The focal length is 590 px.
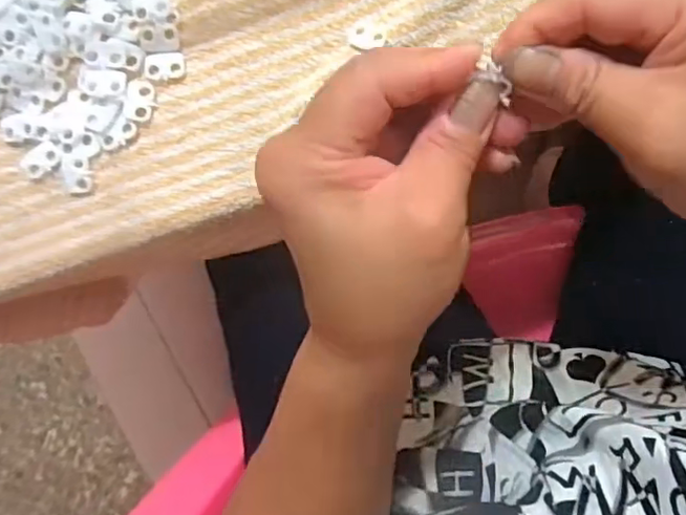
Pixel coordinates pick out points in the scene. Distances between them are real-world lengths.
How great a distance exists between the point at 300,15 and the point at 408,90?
0.130 m

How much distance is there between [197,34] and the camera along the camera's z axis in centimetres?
29.5

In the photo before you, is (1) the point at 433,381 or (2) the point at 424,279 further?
(1) the point at 433,381

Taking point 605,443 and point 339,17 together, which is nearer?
point 605,443

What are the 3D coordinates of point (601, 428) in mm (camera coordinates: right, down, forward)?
(102, 67, 229)

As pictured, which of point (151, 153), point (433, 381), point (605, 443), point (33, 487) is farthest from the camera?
point (33, 487)

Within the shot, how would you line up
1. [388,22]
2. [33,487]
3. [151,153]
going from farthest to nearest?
[33,487], [151,153], [388,22]

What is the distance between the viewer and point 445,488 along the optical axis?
0.991 feet

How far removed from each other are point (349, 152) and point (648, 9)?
10.1 cm

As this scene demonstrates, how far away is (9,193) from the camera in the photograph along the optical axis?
32.1cm

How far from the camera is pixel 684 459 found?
195mm

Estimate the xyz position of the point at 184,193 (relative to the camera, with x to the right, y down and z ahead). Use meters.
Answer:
(-0.074, -0.034, 0.309)

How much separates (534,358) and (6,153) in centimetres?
28.5

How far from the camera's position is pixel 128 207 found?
313mm

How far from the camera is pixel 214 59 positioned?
293mm

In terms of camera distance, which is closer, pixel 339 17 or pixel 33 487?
pixel 339 17

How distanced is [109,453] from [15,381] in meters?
0.155

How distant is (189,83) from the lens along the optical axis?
0.298 metres

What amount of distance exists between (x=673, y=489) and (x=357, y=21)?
0.774 ft

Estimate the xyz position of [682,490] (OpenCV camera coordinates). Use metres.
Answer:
(0.113, 0.077, 0.191)

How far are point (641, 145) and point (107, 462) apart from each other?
89.5cm

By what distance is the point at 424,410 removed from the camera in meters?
0.346

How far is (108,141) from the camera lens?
1.009 feet
